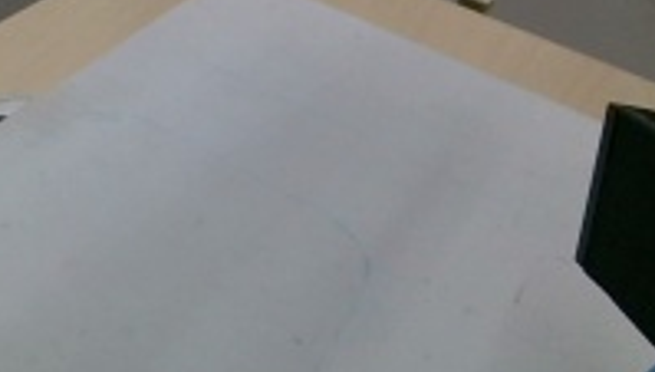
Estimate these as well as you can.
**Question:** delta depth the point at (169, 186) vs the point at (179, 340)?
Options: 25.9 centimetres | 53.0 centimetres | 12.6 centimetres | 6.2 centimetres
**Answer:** 6.2 centimetres

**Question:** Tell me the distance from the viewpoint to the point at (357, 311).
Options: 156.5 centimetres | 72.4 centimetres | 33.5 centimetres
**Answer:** 33.5 centimetres

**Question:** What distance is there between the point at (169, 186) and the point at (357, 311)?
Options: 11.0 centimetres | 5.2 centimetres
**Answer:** 11.0 centimetres

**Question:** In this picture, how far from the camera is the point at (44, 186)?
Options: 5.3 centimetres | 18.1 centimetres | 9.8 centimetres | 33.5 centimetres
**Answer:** 33.5 centimetres

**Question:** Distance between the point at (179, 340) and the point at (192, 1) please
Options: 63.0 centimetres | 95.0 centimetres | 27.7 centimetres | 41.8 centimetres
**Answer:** 27.7 centimetres

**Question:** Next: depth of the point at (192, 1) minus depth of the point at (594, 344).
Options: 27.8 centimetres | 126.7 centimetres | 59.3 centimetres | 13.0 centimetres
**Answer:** 13.0 centimetres

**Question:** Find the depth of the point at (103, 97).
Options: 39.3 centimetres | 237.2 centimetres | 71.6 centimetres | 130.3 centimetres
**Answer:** 39.3 centimetres

